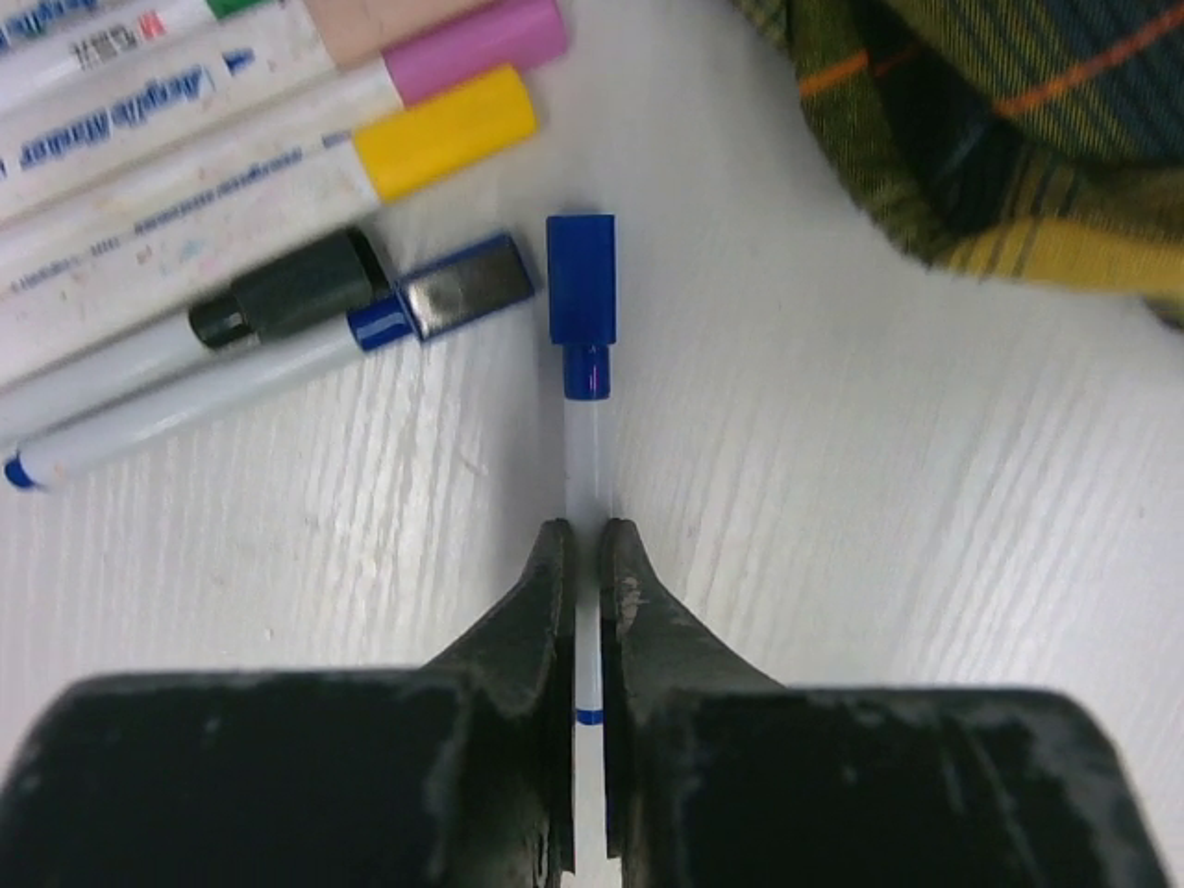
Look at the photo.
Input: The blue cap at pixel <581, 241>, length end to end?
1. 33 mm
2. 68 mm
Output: 1
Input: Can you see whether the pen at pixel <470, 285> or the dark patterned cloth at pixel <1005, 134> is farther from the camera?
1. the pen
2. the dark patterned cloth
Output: 1
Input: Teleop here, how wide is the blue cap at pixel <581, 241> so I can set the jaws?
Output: 11 mm
